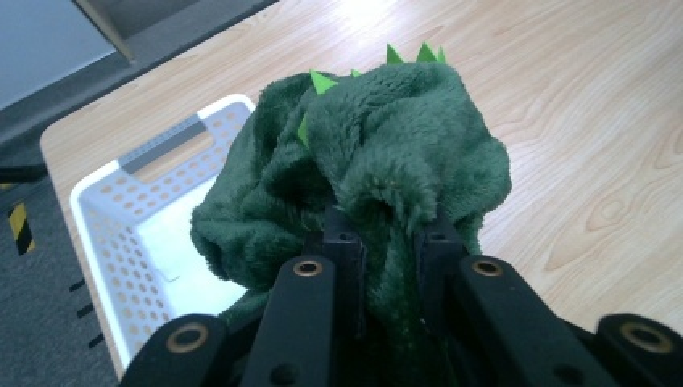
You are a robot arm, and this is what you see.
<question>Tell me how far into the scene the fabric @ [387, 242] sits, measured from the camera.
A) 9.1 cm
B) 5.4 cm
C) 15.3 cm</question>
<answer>A</answer>
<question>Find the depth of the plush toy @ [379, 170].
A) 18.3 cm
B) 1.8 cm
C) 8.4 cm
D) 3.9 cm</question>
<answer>C</answer>
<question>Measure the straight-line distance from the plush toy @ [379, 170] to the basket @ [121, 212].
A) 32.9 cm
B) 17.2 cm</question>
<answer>A</answer>
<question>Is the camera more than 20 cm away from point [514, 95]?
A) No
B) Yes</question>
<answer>B</answer>
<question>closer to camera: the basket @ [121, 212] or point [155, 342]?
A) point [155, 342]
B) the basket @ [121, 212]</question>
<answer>A</answer>
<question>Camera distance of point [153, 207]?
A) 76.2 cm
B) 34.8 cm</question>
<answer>B</answer>
